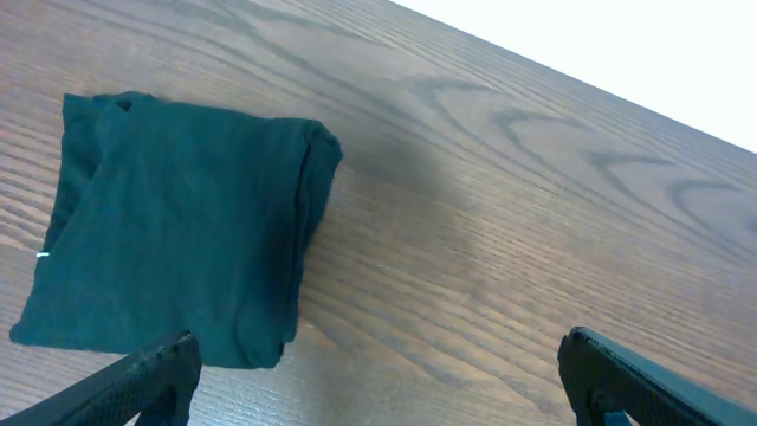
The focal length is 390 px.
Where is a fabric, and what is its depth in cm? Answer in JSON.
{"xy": [195, 182], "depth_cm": 26.7}
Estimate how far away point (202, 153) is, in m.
0.28
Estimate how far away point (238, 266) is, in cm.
25.2
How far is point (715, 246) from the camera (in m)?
0.39
